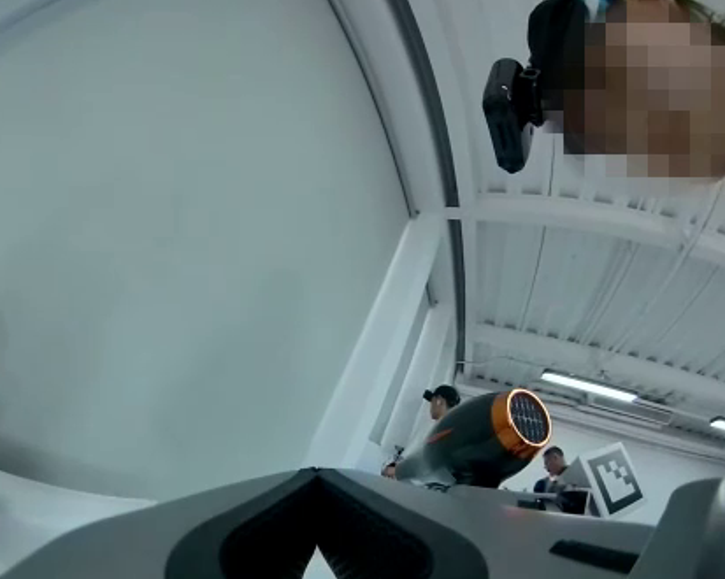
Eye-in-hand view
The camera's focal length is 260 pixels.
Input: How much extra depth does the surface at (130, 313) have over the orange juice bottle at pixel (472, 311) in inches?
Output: orange juice bottle not found
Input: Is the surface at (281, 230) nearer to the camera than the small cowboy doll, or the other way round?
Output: small cowboy doll not found
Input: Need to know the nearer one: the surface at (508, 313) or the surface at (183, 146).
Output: the surface at (183, 146)
